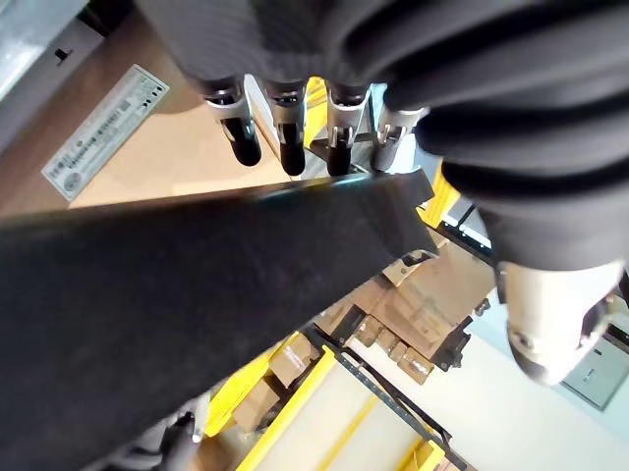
Question: Let me know the depth of the surface at [262, 261].
Answer: 9.7cm.

Question: For this photo, is the surface at [104, 46] or the surface at [575, 153] closer to the camera?
Answer: The surface at [575, 153].

Question: The surface at [55, 175] is how far from the camera?
Answer: 26.1cm.

Question: Estimate the camera's range to the surface at [246, 219].
Answer: 8.9cm.

Question: Please tell me the depth of the surface at [289, 53] as seen from the camera.
Answer: 7.7cm.

Question: Under 5.9cm from the camera, the surface at [263, 33]?
Answer: No.

Question: Estimate, in the real 3D scene, the distance from the surface at [246, 219] to the surface at [262, 261].
Answer: 1.5cm.

Question: Roughly how far is the surface at [55, 175] from the surface at [289, 53] in the actual scene?
Answer: 28.4cm.

